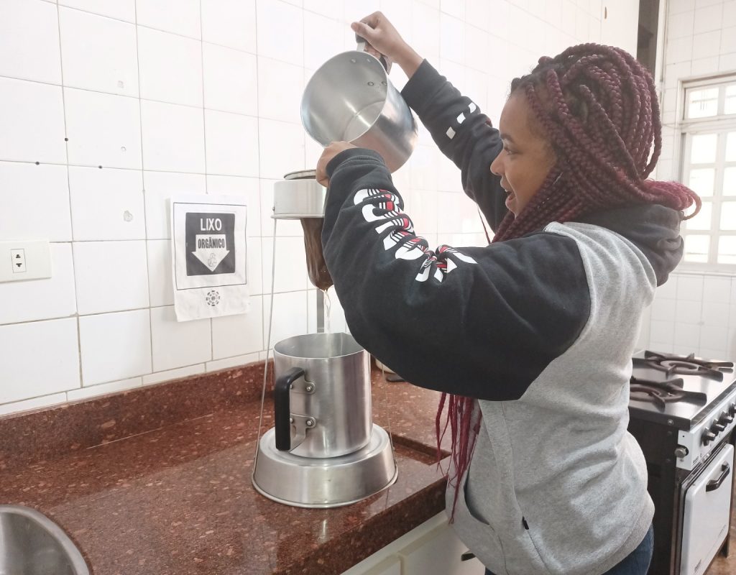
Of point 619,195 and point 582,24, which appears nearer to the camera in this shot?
point 619,195

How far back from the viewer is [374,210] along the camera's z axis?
57 centimetres

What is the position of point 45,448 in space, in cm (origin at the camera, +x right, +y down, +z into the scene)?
(-58, 29, 91)

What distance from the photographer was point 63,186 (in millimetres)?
915

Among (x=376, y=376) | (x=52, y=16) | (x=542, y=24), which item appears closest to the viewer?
(x=52, y=16)

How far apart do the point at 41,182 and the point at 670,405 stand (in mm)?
1525

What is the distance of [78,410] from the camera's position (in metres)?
0.94

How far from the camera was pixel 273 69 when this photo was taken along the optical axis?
1.20 meters

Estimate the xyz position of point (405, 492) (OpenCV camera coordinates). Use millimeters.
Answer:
(58, 323, 792)

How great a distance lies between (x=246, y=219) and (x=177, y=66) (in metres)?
0.34

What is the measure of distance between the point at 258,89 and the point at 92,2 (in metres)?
0.36

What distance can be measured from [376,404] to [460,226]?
87 cm

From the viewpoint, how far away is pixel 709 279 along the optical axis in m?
3.01

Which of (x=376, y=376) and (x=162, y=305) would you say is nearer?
(x=162, y=305)

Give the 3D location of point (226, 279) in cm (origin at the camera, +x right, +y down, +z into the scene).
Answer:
(-32, -2, 114)

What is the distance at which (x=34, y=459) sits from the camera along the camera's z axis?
2.95 feet

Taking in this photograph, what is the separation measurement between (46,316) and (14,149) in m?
0.29

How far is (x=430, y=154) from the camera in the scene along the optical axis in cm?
167

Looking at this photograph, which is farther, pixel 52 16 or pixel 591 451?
pixel 52 16

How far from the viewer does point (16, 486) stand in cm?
82

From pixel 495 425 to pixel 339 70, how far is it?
65 centimetres

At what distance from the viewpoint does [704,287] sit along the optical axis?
3020 mm

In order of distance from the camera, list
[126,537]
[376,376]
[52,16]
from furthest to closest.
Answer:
[376,376], [52,16], [126,537]
